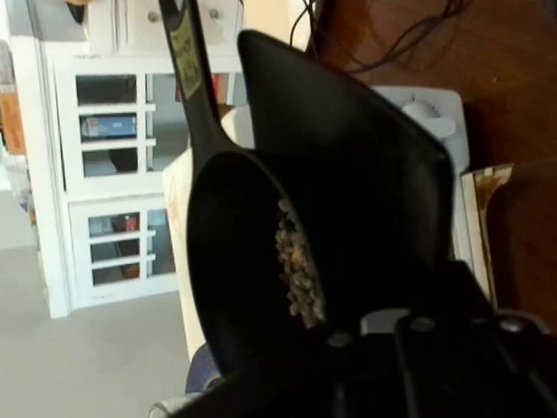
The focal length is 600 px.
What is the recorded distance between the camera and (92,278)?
2.412 meters

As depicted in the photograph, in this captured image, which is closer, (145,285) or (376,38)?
(376,38)

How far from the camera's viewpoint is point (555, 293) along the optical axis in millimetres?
394

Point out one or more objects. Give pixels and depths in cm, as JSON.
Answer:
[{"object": "curved black tray", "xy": [349, 137], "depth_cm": 17.2}]

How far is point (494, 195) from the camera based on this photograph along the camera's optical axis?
0.441 metres

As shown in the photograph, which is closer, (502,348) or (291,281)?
(502,348)

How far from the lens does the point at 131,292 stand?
2.556 meters

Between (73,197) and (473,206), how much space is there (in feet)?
6.400

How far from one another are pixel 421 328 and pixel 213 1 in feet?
6.149

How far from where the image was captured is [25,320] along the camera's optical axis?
2.399 meters

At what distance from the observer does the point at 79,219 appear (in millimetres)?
2222

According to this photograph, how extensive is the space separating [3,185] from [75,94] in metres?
0.792

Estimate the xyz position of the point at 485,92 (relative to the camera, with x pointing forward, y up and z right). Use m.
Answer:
(0.440, 0.087, 0.155)

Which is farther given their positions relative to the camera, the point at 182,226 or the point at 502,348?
the point at 182,226

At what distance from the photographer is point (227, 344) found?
9.03 inches

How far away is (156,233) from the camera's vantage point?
2.468 m

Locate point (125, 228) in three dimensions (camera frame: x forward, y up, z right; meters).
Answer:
(2.381, -0.080, -0.593)

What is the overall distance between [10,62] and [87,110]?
255mm
